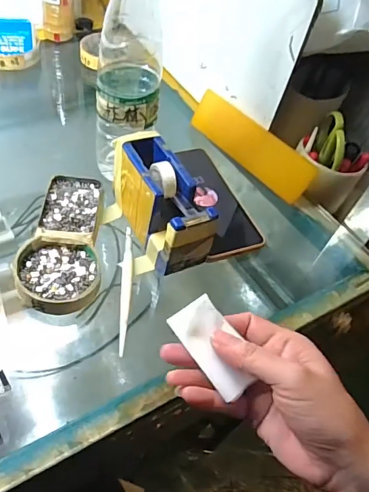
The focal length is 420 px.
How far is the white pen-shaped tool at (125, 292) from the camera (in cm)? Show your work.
Opposite edges: (127, 227), (123, 356)
Physical span parallel to the image plane: about 12.5 cm
Span in pixels = sqrt((127 - 123)^2 + (356 - 227)^2) = 129 px
Distance = focal length * physical span / span in pixels = 420 * 12.5 / 129 = 40.7 cm
